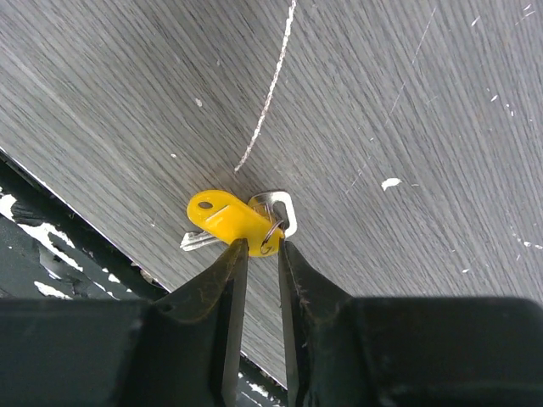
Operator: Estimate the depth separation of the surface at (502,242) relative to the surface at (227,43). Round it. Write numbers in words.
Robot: Six centimetres.
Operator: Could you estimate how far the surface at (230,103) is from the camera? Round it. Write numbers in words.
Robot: Thirteen centimetres.
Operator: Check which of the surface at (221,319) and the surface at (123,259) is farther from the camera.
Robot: The surface at (123,259).
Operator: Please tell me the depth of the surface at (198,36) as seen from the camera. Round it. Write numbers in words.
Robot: Twelve centimetres.
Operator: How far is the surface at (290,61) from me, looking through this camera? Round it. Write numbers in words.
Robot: Twelve centimetres.
